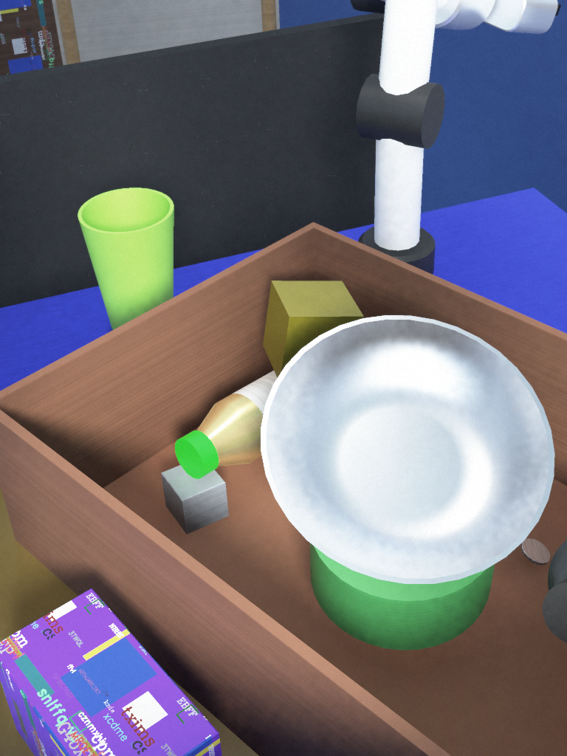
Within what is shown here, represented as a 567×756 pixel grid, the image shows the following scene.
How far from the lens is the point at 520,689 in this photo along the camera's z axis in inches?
23.41

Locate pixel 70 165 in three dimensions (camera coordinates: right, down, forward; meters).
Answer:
(-0.242, -0.242, 1.179)

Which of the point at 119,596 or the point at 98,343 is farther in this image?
the point at 98,343

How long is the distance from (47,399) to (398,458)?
23.0 centimetres

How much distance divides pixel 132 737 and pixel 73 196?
82.0 cm

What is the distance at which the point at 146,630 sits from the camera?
606mm

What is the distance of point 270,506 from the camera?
2.364 feet

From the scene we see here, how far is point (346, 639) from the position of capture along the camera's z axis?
0.627 meters

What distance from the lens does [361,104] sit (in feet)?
2.805

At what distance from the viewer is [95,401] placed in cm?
70.0

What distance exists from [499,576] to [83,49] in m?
1.587

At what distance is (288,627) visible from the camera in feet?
2.088

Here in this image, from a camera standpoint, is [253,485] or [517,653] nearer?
[517,653]

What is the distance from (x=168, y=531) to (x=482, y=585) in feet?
0.755

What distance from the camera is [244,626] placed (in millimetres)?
506

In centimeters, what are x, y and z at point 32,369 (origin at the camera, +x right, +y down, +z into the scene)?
(-20.9, -0.7, 86.5)

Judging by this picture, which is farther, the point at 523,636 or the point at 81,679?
the point at 523,636
